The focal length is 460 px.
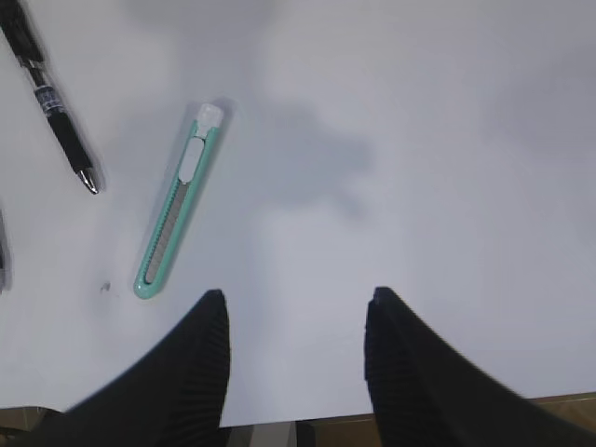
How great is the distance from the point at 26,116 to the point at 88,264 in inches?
4.00

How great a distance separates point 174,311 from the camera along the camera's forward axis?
29.6 cm

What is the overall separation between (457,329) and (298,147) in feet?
0.504

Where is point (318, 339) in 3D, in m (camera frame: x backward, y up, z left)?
(-0.294, -0.086, -0.012)

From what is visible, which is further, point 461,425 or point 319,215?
point 319,215

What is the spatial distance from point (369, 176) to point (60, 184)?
19.8 centimetres

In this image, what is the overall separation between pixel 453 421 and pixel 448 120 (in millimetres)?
250

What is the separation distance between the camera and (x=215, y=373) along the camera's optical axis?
10.1 centimetres

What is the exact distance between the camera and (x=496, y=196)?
0.290 m

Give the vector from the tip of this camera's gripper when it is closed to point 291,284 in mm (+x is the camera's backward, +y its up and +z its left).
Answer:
(-172, -25, 5)

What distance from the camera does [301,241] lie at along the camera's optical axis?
293mm

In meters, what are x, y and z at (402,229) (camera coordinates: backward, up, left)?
(-0.291, -0.015, -0.065)

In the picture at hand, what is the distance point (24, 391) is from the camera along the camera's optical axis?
0.979 ft

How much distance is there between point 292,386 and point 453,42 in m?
0.240

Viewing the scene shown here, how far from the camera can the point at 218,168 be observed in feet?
0.960

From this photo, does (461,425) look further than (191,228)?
No

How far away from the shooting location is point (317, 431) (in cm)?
109.3

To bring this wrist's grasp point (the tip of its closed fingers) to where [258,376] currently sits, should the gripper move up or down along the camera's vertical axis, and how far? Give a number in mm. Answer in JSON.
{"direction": "down", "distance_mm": 85}

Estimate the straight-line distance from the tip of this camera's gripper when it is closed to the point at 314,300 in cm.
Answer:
17.6

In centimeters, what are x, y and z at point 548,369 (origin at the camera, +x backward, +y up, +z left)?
(-29.2, -10.3, -15.7)

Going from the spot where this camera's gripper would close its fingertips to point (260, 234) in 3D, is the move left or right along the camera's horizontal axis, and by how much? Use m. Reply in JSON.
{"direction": "left", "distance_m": 0.024}

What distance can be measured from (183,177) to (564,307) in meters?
0.252

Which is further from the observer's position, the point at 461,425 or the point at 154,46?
the point at 154,46

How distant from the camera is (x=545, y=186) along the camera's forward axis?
0.948 feet

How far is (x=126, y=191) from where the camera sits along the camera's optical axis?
294 millimetres
